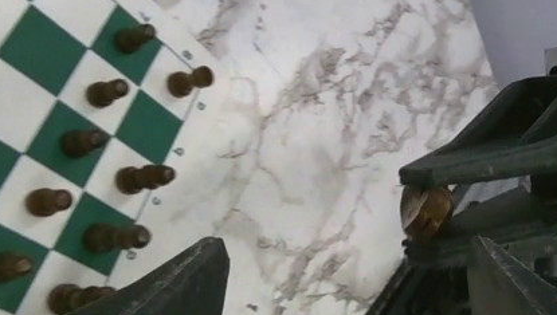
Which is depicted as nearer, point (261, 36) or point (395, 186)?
point (261, 36)

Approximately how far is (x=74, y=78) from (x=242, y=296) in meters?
0.181

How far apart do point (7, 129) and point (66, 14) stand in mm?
76

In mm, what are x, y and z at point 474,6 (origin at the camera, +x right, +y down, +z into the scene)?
(269, -209, 774)

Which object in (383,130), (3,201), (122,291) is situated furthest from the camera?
(383,130)

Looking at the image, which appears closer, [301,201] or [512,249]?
[512,249]

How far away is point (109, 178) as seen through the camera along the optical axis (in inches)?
14.18

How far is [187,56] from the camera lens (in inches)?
16.18

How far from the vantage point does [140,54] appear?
0.386m

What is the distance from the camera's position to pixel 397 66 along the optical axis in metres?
0.600

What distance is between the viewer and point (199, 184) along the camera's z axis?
1.332ft

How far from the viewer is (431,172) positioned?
0.528 feet

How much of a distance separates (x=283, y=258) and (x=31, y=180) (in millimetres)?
194

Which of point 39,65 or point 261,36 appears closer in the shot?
point 39,65

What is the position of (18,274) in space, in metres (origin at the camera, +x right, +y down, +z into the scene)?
(-0.121, 0.056, 0.295)

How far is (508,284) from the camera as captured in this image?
0.333 ft

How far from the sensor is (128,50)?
37.6 cm

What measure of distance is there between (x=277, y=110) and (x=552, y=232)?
1.059 feet

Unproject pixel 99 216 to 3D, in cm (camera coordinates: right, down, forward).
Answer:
(-10.0, 3.4, 35.3)

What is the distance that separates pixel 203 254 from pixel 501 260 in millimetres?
65

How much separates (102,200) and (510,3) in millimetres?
612

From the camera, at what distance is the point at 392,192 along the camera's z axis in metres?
0.568

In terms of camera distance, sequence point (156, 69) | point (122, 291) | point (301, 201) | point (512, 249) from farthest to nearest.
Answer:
point (301, 201), point (156, 69), point (512, 249), point (122, 291)
